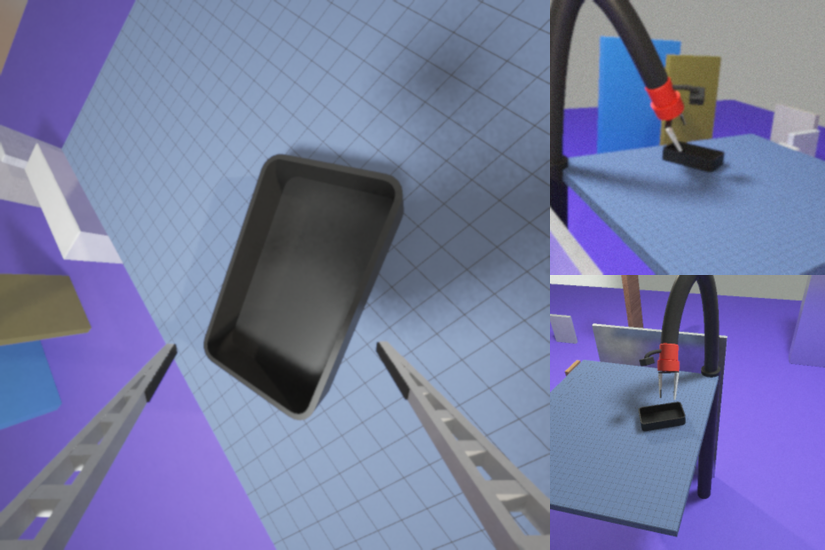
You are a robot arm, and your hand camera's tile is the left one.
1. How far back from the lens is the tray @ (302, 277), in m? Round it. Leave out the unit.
0.20
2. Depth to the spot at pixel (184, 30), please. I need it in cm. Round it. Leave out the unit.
28
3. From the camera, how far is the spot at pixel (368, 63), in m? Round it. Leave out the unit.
0.19
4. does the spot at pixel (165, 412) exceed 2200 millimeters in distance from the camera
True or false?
False.
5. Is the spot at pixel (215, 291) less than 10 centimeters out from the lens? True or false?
False.
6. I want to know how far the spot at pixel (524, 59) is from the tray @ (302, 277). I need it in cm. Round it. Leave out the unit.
18
